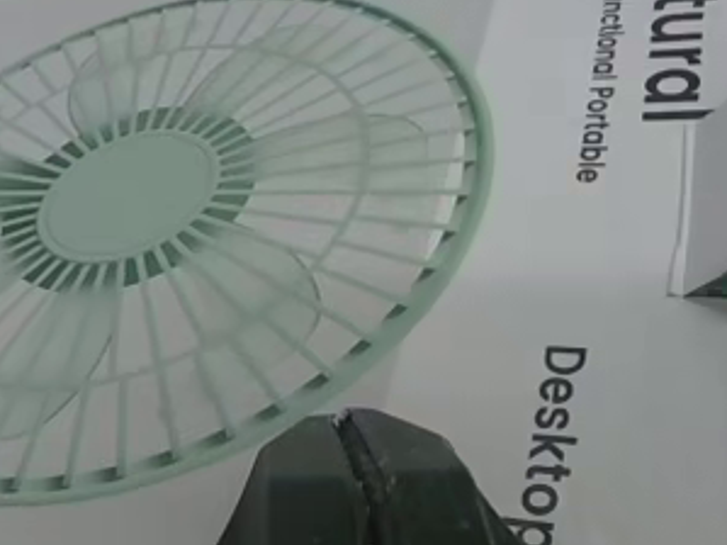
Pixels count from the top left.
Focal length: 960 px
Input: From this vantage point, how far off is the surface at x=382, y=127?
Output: 147mm
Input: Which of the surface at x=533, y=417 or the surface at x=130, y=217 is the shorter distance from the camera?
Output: The surface at x=533, y=417
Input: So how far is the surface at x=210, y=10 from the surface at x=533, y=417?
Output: 101mm
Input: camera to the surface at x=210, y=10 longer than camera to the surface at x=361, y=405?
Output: Yep
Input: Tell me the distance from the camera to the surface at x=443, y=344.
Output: 118mm
